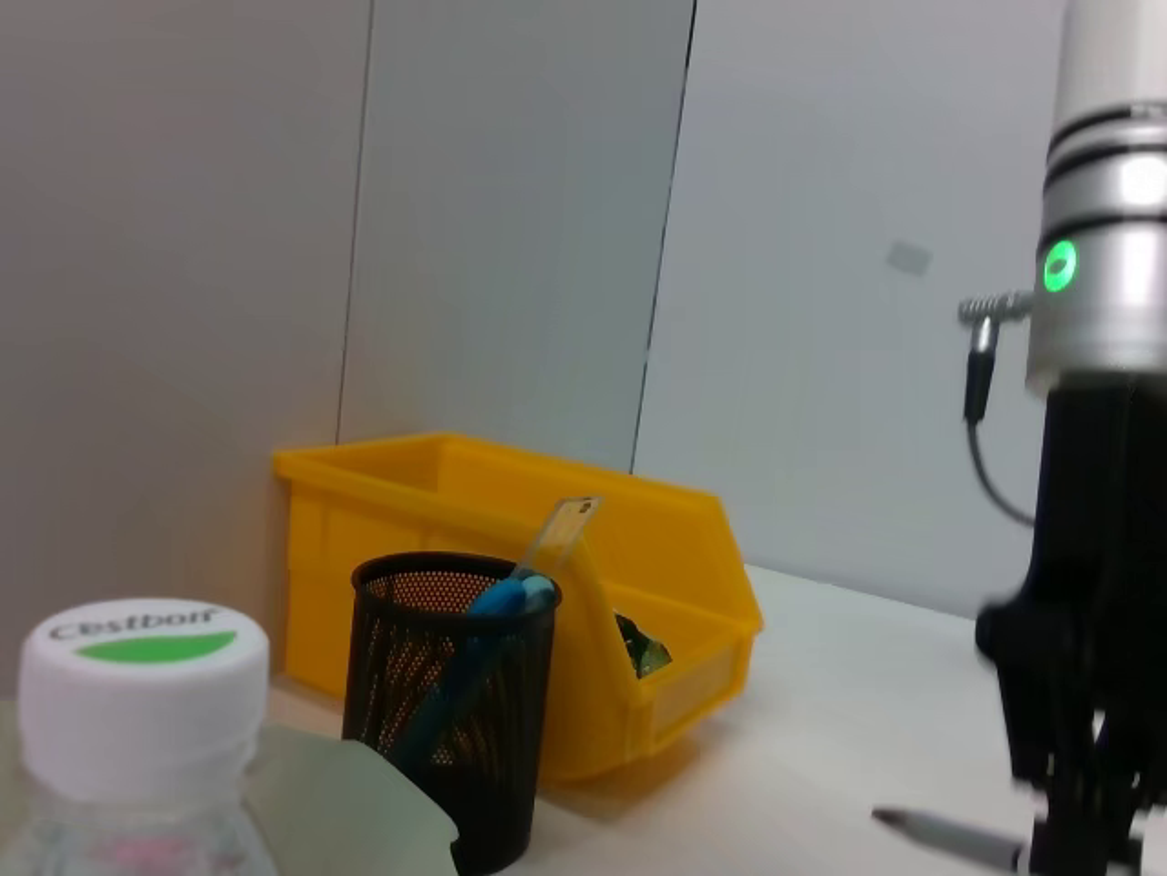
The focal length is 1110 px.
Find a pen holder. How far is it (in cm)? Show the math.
Location: (447, 685)
Edge pixels: (344, 699), (541, 724)
Apparent size = √((541 - 344)² + (724 - 699)²) = 199 px
Actual size ≈ 7.7 cm
Depth = focal length · actual size / apparent size = 1110 · 7.7 / 199 = 42.9 cm
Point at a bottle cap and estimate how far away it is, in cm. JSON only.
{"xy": [143, 692], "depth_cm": 14.2}
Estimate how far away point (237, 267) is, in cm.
51.0
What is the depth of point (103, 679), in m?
0.141
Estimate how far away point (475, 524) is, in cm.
49.3
